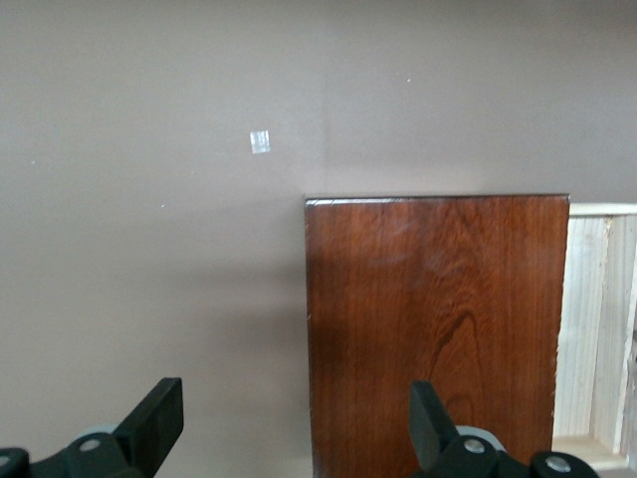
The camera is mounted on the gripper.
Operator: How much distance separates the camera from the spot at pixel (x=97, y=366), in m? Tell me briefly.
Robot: Estimated at 0.576 m.
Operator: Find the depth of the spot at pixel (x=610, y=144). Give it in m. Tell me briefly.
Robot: Approximately 0.580 m.
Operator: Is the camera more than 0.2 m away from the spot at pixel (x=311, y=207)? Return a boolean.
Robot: true
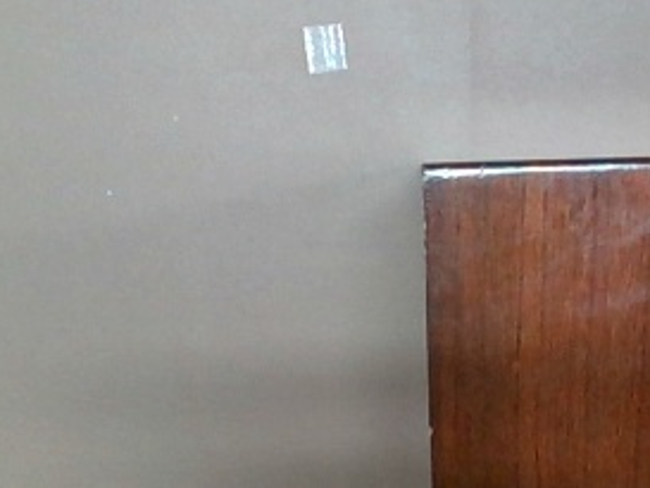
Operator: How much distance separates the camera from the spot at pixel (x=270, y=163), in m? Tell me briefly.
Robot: Estimated at 0.595 m.
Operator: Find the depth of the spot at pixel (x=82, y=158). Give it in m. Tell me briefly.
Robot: Approximately 0.606 m.
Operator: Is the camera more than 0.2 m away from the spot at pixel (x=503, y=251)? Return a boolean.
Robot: true
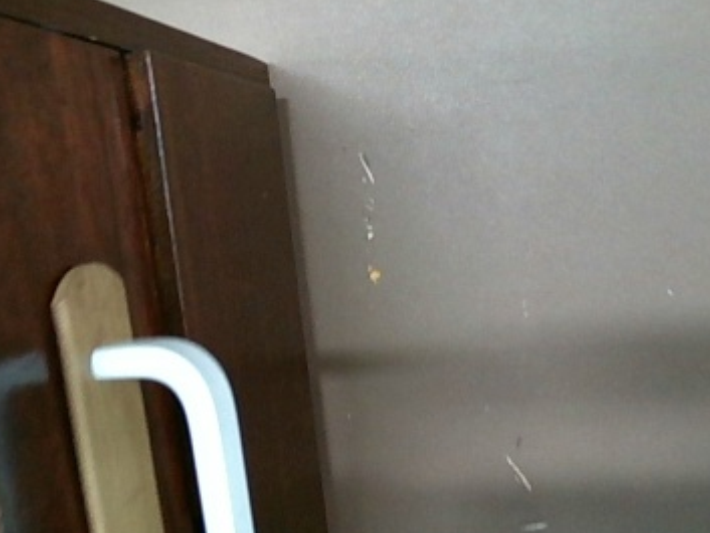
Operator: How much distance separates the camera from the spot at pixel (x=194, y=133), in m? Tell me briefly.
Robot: Estimated at 0.249 m.
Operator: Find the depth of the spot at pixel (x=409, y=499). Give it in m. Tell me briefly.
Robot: Approximately 0.337 m.
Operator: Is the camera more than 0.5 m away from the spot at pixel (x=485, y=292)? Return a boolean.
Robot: false
